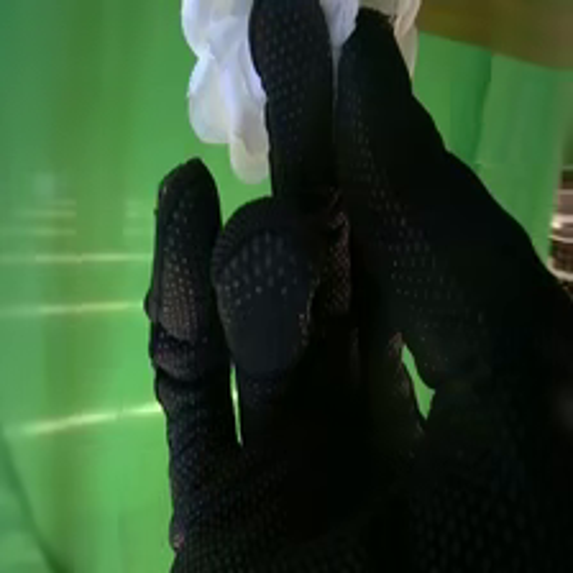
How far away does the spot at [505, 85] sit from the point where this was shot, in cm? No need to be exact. 84 centimetres.
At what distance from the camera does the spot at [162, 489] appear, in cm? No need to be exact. 73 centimetres.
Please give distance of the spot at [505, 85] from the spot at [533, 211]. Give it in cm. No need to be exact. 32 centimetres.
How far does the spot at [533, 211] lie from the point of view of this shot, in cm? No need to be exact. 99 centimetres.
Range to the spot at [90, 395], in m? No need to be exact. 0.63 metres.
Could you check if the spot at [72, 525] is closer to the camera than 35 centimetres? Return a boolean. False
